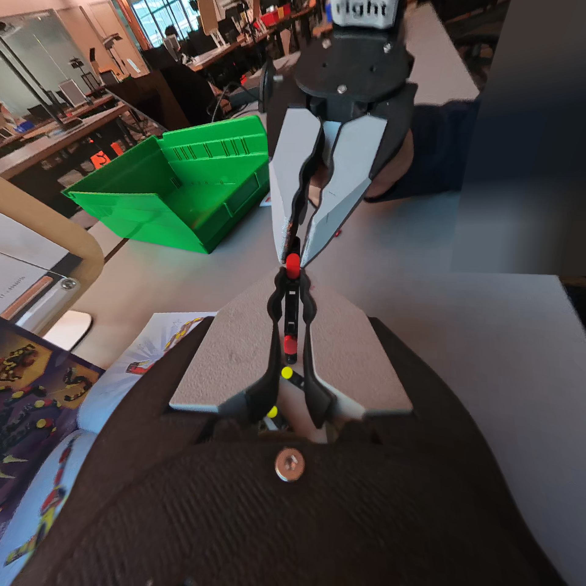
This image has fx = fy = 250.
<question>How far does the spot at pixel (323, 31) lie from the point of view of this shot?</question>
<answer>1788mm</answer>
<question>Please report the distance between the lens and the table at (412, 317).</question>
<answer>205mm</answer>
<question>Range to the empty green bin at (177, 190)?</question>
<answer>550mm</answer>
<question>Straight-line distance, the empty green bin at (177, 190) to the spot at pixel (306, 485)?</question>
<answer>626mm</answer>
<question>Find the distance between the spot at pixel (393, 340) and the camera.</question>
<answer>85mm</answer>
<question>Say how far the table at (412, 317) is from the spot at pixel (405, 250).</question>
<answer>82mm</answer>
